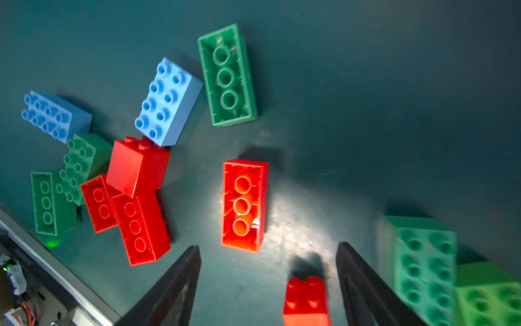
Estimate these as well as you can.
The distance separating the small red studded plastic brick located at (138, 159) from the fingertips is 4.9 inches.
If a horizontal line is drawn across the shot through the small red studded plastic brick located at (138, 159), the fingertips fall below it.
